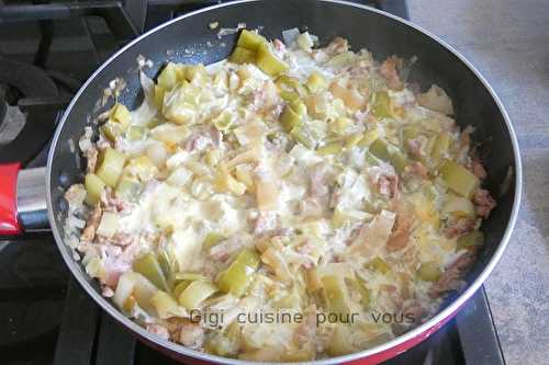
The distance separating the stainless steel trim at x=32, y=200 and the cooked food in pan at x=280, y=201 is roughly 0.142 m.
Taking depth into account, the green leek piece at x=239, y=273 and point x=82, y=208 are 0.116 m apart.
Point x=182, y=255 and point x=412, y=280 are 0.130 m apart.
Looking through the camera, the stainless steel trim at x=32, y=200 is about 0.498 m away.
The green leek piece at x=239, y=273 appears at a camera distance of 0.492 m.
Measured from the camera, the cooked food in pan at x=280, y=201 is 0.538 m away.
